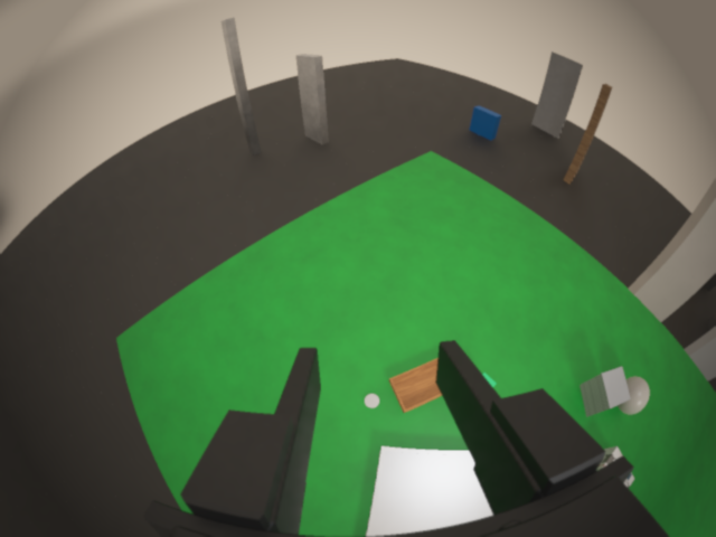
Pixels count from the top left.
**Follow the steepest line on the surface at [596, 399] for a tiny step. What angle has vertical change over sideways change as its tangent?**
90°

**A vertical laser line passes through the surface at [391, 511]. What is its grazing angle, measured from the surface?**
90°

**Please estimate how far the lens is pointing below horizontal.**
53°

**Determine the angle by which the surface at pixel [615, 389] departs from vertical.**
90°

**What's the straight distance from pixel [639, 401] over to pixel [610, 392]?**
8.1cm

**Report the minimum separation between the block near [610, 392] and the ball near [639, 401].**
0.8cm

